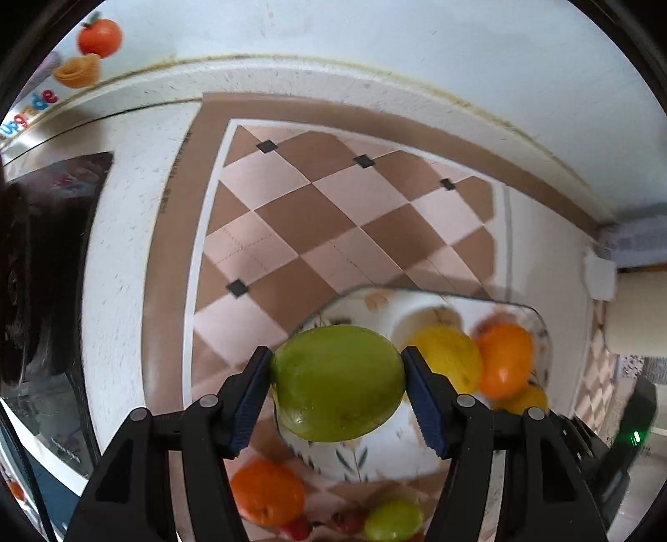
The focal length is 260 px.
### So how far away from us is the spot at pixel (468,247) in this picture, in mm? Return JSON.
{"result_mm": 211}

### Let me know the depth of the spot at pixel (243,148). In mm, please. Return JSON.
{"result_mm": 184}

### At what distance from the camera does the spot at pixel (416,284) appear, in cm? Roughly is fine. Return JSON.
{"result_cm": 20}

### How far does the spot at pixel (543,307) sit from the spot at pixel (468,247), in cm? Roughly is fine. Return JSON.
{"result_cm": 14}

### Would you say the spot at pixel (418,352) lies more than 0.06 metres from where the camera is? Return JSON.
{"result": true}

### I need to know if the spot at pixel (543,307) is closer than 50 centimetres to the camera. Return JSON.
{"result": true}

